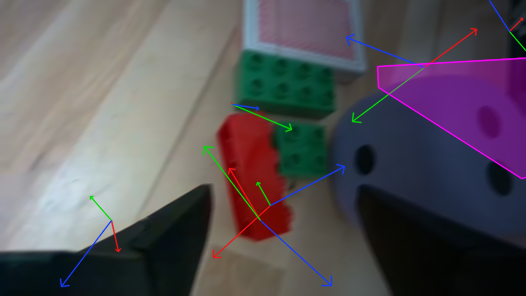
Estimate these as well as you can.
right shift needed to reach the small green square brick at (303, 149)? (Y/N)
Y
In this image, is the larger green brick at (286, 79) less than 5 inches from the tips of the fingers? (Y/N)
Y
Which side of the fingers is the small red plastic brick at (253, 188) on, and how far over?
0.6 inches to the left
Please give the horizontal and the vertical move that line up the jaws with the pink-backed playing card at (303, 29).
0.6 inches to the right and 2.8 inches up
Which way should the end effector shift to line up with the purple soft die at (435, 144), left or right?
right
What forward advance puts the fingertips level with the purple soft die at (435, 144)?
0.6 inches
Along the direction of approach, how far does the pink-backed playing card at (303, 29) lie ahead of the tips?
4.0 inches
